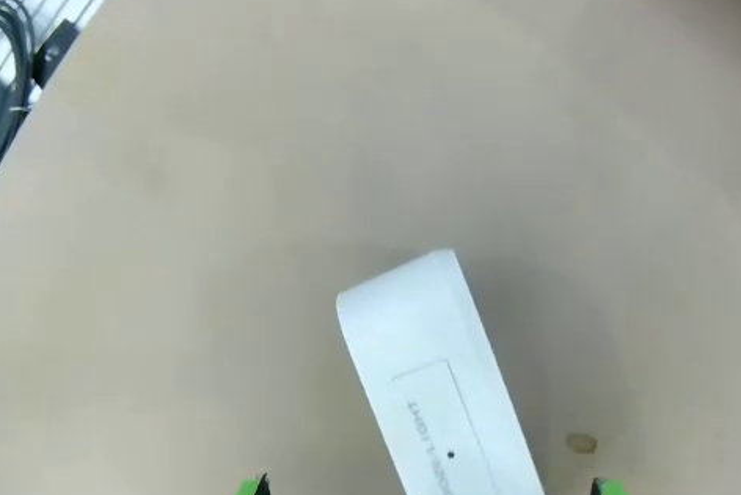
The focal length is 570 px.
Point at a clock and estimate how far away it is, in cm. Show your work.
Position in the image: (446, 426)
Edges: (389, 455), (514, 408)
Apparent size = √((514 - 389)² + (455 - 408)²) = 134 px
Physical size ≈ 4.7 cm
Distance = focal length · physical size / apparent size = 570 · 4.7 / 134 = 20.0 cm
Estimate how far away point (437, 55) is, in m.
0.25
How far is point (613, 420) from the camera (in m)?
0.26
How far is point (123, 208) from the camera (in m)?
0.27
